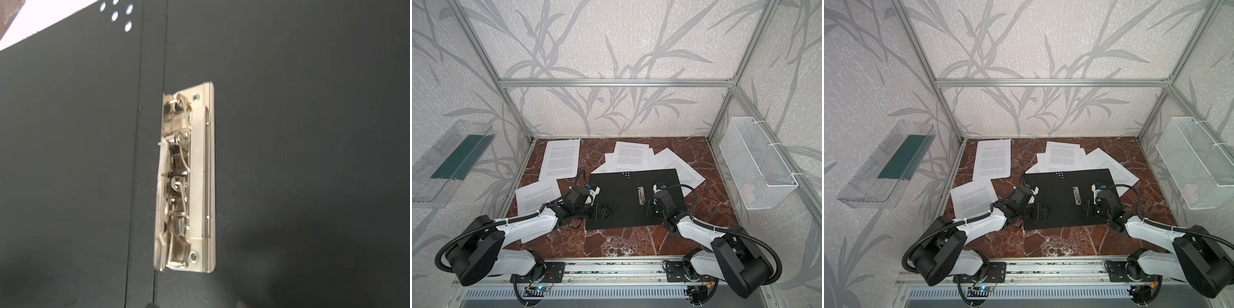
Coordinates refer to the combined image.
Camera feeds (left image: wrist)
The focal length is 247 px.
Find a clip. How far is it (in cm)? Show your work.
Location: (187, 181)
Endpoints: (184, 90), (184, 270)
Apparent span = 270 − 90 = 180 px
Real span ≈ 10.1 cm
Distance from the camera = focal length × real span / apparent span = 247 × 10.1 / 180 = 13.9 cm
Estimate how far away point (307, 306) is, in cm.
10.6
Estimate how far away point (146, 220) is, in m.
0.15
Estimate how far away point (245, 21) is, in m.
0.15
